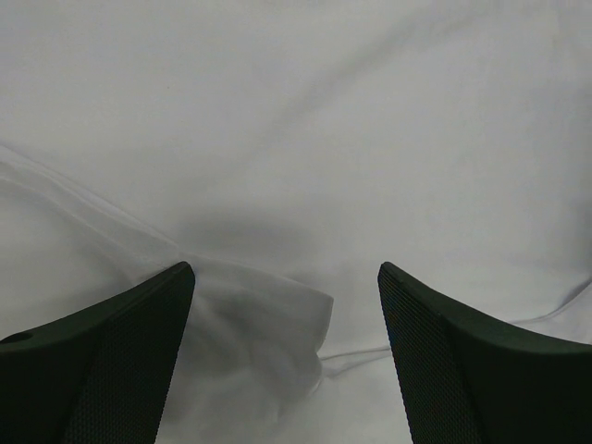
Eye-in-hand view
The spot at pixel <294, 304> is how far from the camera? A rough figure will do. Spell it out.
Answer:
seven inches
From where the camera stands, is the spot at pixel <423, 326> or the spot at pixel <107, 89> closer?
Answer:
the spot at pixel <423, 326>
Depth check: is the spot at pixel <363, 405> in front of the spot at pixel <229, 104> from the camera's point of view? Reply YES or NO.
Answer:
NO
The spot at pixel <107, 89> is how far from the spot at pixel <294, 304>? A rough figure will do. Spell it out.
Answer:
five inches
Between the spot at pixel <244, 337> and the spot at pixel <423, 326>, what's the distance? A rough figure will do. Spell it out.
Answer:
four inches
